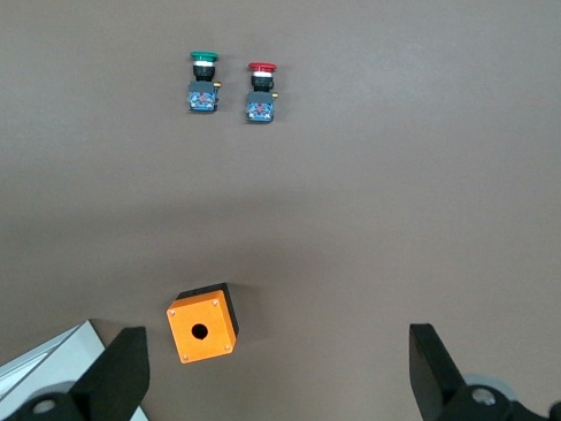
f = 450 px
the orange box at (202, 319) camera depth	593 millimetres
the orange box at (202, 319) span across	81 millimetres
